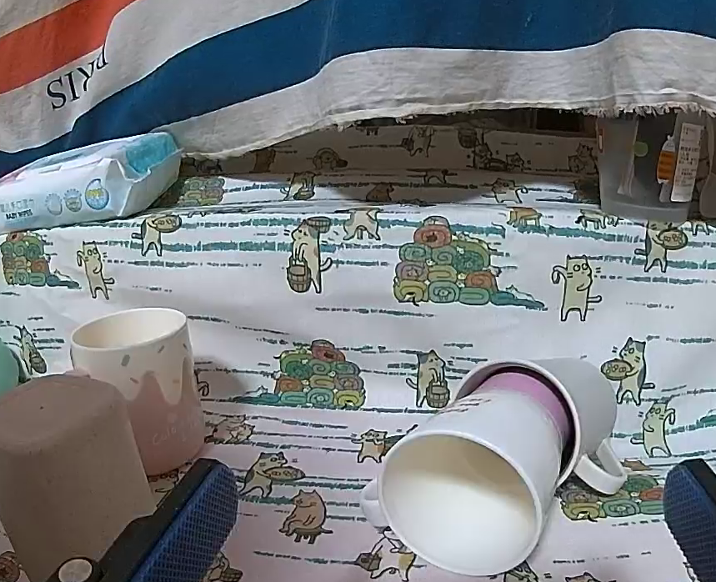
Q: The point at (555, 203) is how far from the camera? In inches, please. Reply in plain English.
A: 15.2 inches from the camera.
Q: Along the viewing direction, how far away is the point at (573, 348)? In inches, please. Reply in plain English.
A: It's about 14.2 inches away.
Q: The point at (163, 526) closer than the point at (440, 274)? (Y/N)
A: Y
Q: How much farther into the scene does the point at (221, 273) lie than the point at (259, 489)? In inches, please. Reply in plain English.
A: The point at (221, 273) is farther by 3.6 inches.
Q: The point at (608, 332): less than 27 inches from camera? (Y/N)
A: Y
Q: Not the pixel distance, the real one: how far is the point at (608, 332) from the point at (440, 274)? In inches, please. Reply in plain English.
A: Around 5.4 inches, point to point.
